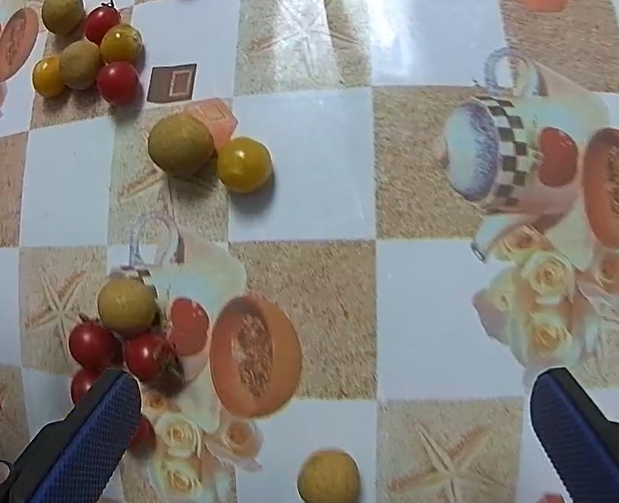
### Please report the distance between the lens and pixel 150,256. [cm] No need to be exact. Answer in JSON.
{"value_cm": 21}

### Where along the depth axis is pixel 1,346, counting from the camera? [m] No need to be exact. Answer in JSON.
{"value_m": 0.22}

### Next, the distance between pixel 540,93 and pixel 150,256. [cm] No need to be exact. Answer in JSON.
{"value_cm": 19}

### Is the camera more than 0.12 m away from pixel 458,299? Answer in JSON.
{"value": true}

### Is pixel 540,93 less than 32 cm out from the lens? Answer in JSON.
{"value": true}

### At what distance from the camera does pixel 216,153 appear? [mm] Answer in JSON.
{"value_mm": 203}

